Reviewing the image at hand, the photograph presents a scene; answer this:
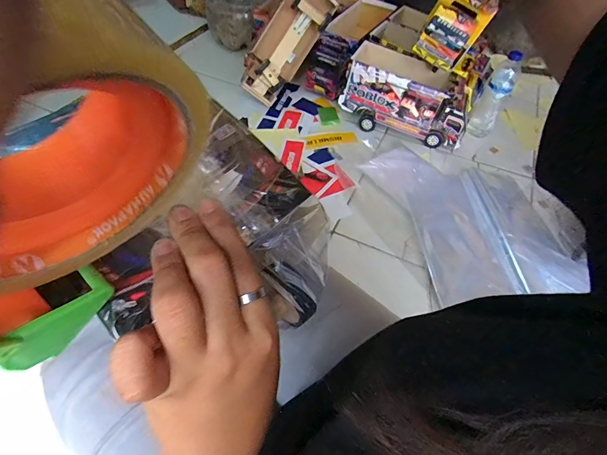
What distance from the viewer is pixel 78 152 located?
125 mm

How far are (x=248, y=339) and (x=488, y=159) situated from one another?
0.98 meters

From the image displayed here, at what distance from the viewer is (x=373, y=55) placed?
0.94 m

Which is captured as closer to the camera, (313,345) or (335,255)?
(313,345)

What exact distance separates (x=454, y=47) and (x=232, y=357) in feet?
2.93

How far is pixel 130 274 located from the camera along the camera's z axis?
0.556 feet

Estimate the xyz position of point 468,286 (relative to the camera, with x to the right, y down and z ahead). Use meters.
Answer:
(0.312, 0.111, 0.667)

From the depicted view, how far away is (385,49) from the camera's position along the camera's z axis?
931 mm

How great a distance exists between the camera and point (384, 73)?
842 millimetres

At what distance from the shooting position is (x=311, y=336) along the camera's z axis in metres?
0.44

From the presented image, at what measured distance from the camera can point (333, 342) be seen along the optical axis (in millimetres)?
444

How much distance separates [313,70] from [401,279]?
666 mm

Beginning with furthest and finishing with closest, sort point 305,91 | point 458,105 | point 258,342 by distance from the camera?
1. point 305,91
2. point 458,105
3. point 258,342

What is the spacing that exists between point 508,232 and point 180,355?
781mm

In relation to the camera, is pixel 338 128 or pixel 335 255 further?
pixel 338 128

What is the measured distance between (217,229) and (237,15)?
48.24 inches

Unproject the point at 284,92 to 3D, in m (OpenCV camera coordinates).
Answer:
(-0.060, -0.421, 1.091)

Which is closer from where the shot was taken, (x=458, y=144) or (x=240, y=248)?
(x=240, y=248)

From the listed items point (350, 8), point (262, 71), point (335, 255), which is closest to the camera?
point (335, 255)

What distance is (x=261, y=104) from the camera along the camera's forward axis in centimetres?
98.9

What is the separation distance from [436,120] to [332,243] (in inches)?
17.16

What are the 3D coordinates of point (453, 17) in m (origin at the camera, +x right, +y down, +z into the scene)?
(0.342, -0.477, 0.799)

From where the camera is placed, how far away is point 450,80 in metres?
0.87
